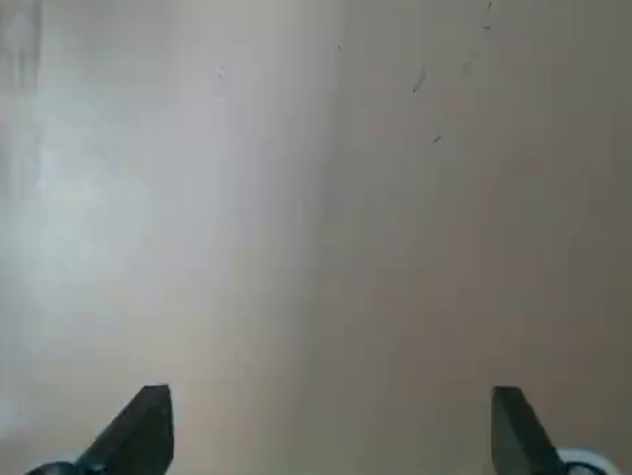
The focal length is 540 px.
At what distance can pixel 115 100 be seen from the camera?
55.7 cm

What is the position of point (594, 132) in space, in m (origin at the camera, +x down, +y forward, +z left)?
(-0.105, 0.514, -0.279)

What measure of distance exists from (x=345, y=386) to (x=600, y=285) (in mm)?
303

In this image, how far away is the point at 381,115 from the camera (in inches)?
20.98

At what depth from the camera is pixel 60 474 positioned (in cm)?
10.5

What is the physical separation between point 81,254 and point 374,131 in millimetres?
343

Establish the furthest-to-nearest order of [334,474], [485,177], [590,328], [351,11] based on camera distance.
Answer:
[334,474] → [590,328] → [485,177] → [351,11]

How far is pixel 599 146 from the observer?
20.39 inches

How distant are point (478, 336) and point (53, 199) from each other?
0.48m

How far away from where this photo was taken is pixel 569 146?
0.52m

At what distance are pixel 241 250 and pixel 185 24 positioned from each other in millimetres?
235

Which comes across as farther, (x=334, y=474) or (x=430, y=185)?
(x=334, y=474)

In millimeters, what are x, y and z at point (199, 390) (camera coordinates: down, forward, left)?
(175, 650, 132)

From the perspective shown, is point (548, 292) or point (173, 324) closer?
point (548, 292)

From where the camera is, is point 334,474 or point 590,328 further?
point 334,474

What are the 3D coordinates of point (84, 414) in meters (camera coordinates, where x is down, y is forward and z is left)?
(0.206, 0.675, 0.269)

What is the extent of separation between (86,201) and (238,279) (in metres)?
0.18

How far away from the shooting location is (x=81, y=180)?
0.59 metres

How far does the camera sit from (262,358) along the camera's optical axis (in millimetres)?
629

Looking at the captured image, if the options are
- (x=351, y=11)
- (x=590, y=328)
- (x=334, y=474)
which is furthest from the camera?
(x=334, y=474)

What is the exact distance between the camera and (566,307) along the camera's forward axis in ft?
1.88

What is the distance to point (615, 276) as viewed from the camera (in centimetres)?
55.6

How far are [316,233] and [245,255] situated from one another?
0.262ft
